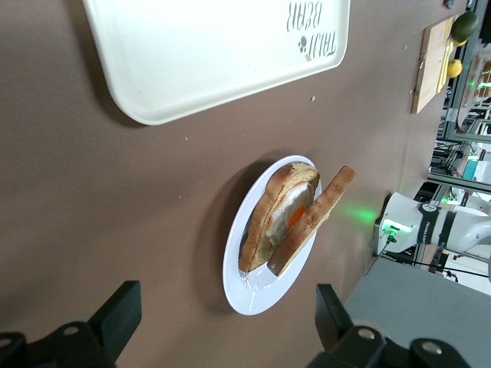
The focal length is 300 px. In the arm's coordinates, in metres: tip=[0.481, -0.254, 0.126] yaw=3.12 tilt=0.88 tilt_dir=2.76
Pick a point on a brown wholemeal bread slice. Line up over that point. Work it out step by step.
Brown wholemeal bread slice: at (295, 239)
Spot straight below the gripper: (115, 227)
Error right in the picture ~ 0.148 m
Error up in the picture ~ -0.048 m
Picture right, in the arm's axes = (cos(yaw), sin(yaw)) = (cos(3.12), sin(3.12)) = (-1.000, 0.022)
Picture up, in the arm's axes = (-sin(yaw), cos(yaw)) = (-0.022, -1.000)
Move = error right * picture right + error up * picture up = 0.148 * (-1.000, 0.022) + (-0.048) * (-0.022, -1.000) = (-0.147, 0.051) m
Target = tip + move = (0.481, -0.254) + (-0.147, 0.051) = (0.334, -0.203) m
Distance to move = sqrt((-0.147)**2 + 0.051**2) = 0.156 m
Lined up already (within 0.02 m)? 0.156 >= 0.02, so no
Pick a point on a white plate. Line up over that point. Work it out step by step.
White plate: at (253, 291)
Spot straight below the gripper: (115, 227)
Error right in the picture ~ 0.151 m
Error up in the picture ~ -0.153 m
Picture right, in the arm's axes = (cos(yaw), sin(yaw)) = (cos(3.12), sin(3.12)) = (-1.000, 0.022)
Picture up, in the arm's axes = (-sin(yaw), cos(yaw)) = (-0.022, -1.000)
Move = error right * picture right + error up * picture up = 0.151 * (-1.000, 0.022) + (-0.153) * (-0.022, -1.000) = (-0.148, 0.156) m
Target = tip + move = (0.481, -0.254) + (-0.148, 0.156) = (0.333, -0.098) m
Distance to move = sqrt((-0.148)**2 + 0.156**2) = 0.215 m
Lined up already (within 0.02 m)? 0.215 >= 0.02, so no
